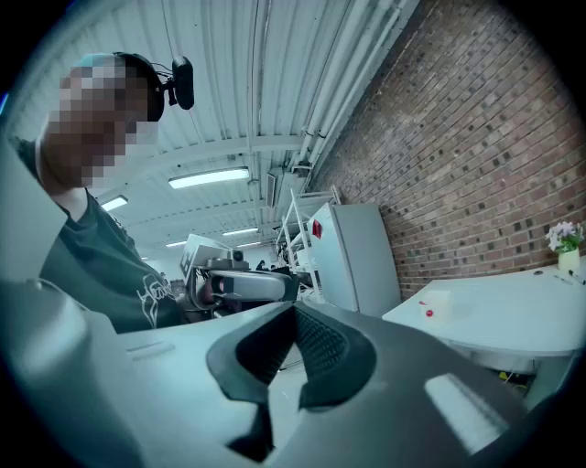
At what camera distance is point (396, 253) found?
109.7 cm

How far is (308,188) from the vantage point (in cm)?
283.3

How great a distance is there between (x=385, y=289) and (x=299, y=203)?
1.342 m

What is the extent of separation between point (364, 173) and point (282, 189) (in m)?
1.684

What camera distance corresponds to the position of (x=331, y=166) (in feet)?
6.215

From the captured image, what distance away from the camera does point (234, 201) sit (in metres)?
3.348

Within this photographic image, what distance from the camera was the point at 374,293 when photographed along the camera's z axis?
94.3 cm

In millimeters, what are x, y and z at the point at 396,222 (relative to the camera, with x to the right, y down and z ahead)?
(911, -93, 1061)

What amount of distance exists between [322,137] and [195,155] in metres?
1.704

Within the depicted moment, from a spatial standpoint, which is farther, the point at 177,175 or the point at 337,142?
the point at 177,175

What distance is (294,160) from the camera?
6.635 feet

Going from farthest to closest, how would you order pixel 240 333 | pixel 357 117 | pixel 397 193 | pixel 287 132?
1. pixel 287 132
2. pixel 357 117
3. pixel 397 193
4. pixel 240 333

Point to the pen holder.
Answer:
[430,306]

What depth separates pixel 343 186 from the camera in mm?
1719

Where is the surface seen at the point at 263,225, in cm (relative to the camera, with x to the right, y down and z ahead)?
(-88.5, -22.8, 401.3)

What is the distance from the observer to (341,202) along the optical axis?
183.4cm

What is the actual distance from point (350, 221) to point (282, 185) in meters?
1.817

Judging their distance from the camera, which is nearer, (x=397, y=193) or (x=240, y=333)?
(x=240, y=333)
